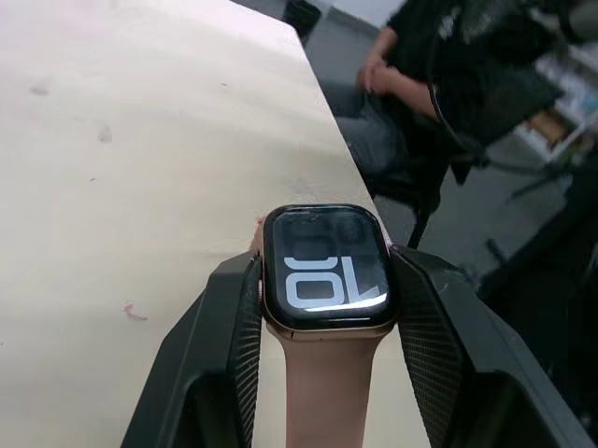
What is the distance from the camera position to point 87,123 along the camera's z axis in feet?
0.793

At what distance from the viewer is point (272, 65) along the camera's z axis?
0.428 metres

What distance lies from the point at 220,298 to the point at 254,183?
0.662 ft

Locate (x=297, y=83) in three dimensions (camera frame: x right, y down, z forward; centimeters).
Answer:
(0.7, -16.0, 42.2)

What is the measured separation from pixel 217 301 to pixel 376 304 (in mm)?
38

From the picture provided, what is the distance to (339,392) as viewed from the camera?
9.2cm

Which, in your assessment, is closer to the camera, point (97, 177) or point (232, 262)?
point (232, 262)

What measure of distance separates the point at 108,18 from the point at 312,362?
1.287 feet

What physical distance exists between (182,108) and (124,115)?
0.050m

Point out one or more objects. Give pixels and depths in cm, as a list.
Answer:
- watch (324,269): 9.3 cm

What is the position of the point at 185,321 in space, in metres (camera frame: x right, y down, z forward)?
(-0.020, 0.019, 0.068)

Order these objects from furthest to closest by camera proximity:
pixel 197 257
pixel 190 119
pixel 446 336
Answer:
1. pixel 190 119
2. pixel 197 257
3. pixel 446 336

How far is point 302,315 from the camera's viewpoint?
0.276 feet

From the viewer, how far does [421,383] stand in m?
0.078

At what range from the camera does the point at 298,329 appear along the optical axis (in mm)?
84

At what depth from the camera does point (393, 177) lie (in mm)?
935

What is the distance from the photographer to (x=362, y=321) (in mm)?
84

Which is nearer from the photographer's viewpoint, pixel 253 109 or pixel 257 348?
pixel 257 348
